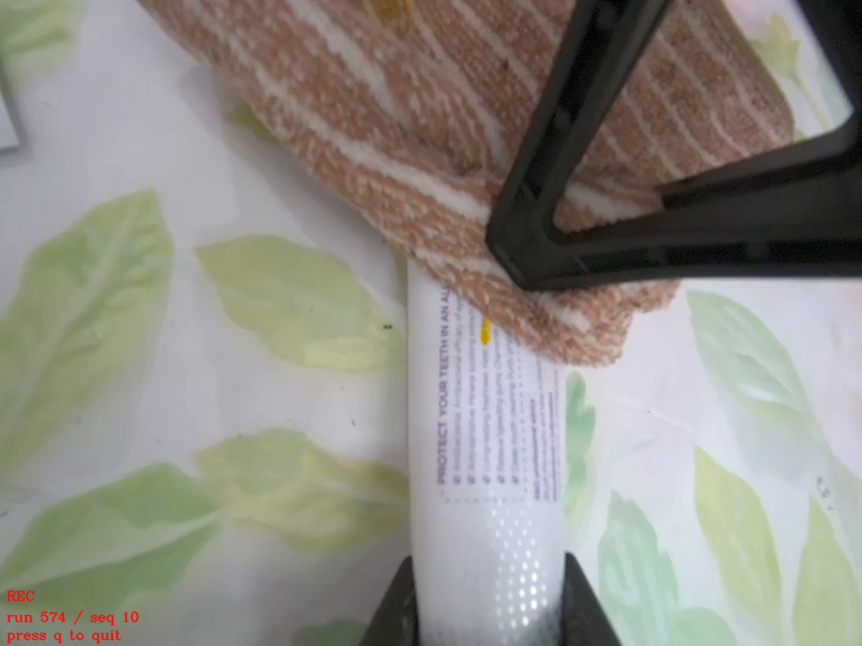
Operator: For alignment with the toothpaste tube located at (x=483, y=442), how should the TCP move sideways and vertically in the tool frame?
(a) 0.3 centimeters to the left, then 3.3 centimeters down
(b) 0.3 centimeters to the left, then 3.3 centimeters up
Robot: (b) 0.3 centimeters to the left, then 3.3 centimeters up
